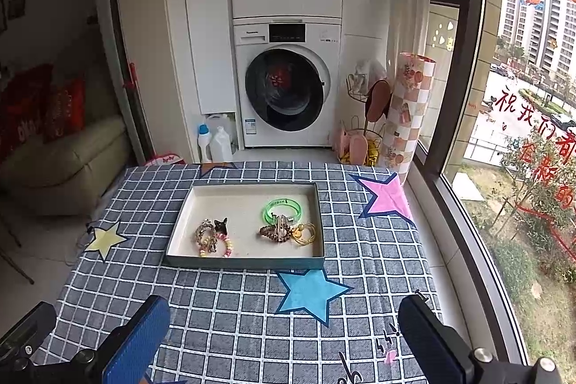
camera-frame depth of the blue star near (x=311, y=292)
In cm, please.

45 cm

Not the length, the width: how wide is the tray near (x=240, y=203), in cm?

30 cm

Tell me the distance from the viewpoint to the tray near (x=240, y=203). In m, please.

0.61 m

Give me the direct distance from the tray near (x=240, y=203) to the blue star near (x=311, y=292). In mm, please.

267 mm

